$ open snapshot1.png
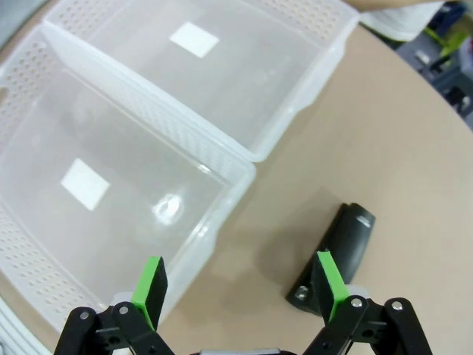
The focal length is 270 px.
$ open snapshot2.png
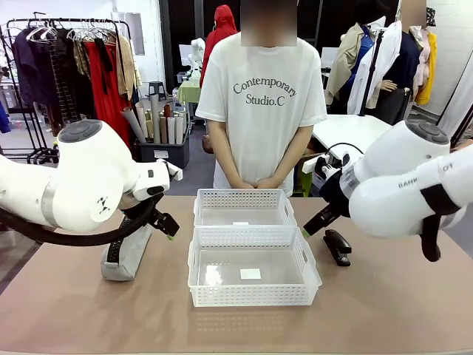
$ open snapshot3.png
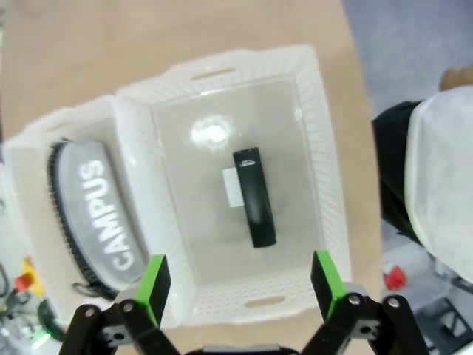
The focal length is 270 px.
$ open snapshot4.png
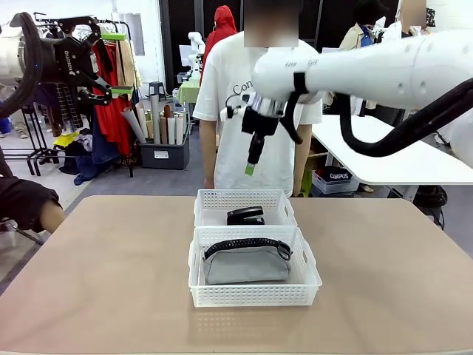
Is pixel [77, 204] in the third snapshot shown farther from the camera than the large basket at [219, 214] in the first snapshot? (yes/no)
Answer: Yes
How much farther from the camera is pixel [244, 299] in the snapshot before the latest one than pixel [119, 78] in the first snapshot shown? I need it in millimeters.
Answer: 101
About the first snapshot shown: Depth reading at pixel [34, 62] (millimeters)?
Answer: 234
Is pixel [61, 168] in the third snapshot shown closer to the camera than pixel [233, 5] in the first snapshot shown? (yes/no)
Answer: Yes
